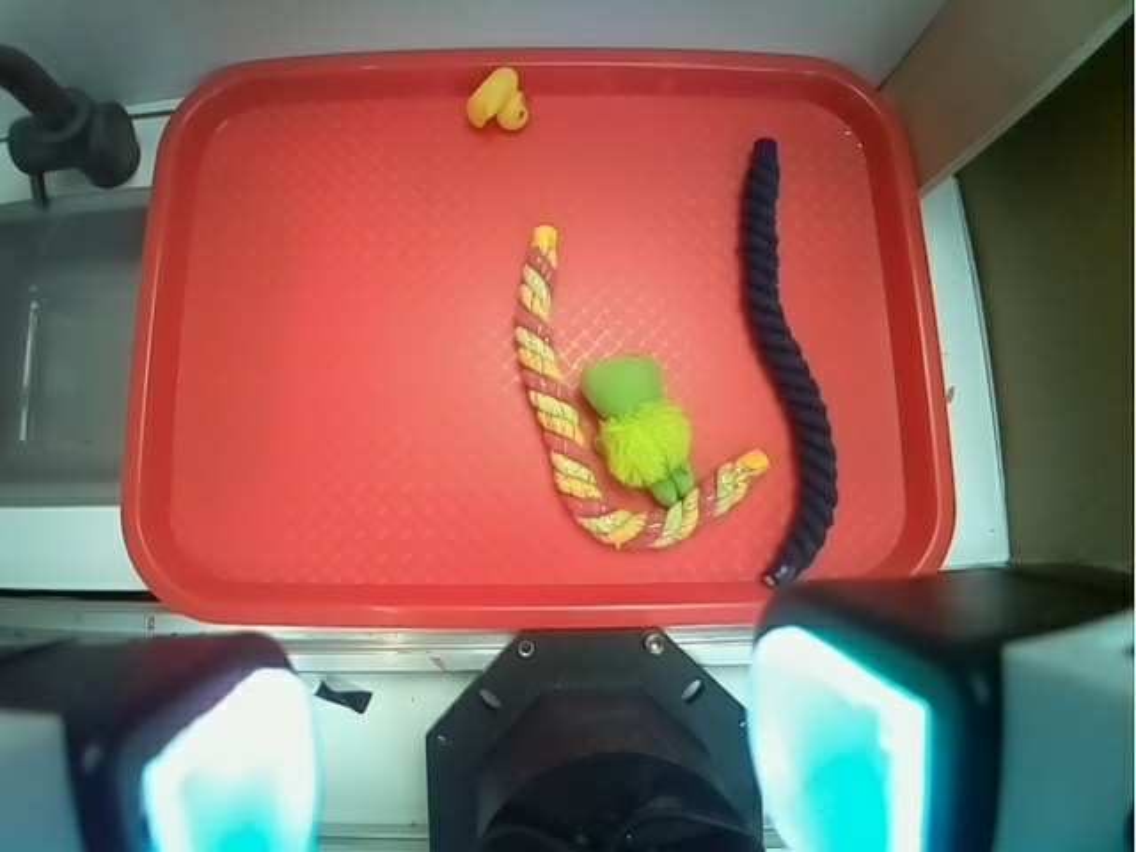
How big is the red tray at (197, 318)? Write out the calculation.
True span ≈ 41.0 cm
Edges: (135, 340), (936, 340)
Span in the image = 936 - 135 = 801 px
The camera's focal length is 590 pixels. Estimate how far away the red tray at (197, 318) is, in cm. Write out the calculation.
Depth = focal length · true span / span in the image = 590 · 41.0 / 801 = 30.2 cm
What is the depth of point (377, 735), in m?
0.279
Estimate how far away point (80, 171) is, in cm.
31.0
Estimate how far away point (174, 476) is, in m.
0.289
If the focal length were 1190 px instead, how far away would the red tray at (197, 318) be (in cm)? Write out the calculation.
Depth = focal length · true span / span in the image = 1190 · 41.0 / 801 = 60.9 cm
